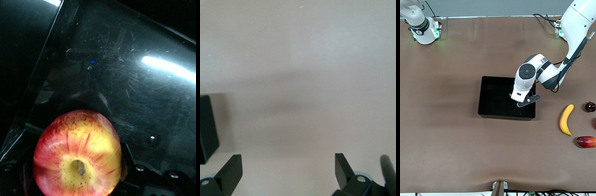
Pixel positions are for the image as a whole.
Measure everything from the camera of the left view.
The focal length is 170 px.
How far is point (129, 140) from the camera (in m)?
0.191
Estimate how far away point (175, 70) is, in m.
0.171
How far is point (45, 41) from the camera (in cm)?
16.8
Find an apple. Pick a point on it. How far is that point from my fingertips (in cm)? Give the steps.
Where the fingertips would meet: pixel (79, 157), depth ~ 16.4 cm
Apple: pixel (76, 159), depth ~ 12.0 cm
Forward = object depth - fingertip depth = 12.0 - 16.4 = -4.4 cm
Right of the fingertips ~ 0.1 cm
Down from the fingertips ~ -1.5 cm
Distance = sqrt(forward**2 + right**2 + down**2) = sqrt((-4.4)**2 + 0.1**2 + (-1.5)**2) = 4.6 cm
